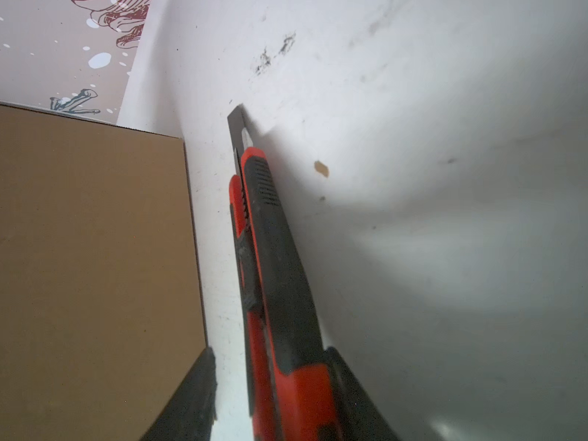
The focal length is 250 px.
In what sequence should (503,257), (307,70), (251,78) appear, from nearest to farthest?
1. (503,257)
2. (307,70)
3. (251,78)

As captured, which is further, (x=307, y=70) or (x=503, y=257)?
(x=307, y=70)

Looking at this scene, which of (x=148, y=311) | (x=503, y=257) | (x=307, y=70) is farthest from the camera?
(x=148, y=311)

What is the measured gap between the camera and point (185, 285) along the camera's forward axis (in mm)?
199

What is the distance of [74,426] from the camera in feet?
0.44

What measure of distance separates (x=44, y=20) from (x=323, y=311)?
61.8 centimetres

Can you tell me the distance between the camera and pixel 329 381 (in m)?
0.08

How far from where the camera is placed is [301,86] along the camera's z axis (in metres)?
0.12

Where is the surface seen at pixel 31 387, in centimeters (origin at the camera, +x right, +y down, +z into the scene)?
(-14.9, 8.9, 12.7)

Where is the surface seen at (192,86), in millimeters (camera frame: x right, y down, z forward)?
(-94, -115, 217)

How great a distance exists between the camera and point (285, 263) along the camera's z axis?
0.09 metres

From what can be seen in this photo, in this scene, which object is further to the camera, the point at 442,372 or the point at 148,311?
the point at 148,311

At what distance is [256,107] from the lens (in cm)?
14.5

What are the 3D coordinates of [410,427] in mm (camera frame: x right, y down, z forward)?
(37, 62, 85)

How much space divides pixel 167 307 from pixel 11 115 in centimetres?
16.6

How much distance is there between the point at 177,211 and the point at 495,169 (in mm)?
210

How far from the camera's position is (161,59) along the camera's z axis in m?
0.29

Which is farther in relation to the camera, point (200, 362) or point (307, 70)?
point (307, 70)

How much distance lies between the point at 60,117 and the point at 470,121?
0.25 m

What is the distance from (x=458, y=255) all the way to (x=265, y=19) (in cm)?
14.5

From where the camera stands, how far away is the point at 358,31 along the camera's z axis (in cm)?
9.6

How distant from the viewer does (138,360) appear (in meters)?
0.16
